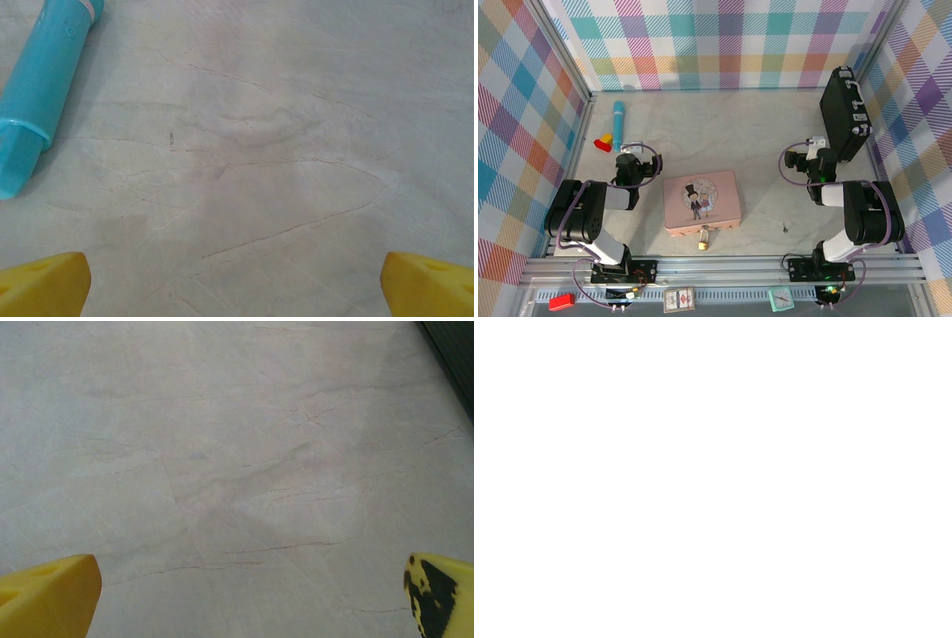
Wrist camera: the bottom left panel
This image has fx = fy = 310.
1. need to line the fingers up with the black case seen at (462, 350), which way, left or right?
Hmm, right.
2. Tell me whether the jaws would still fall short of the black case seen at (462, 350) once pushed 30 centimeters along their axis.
no
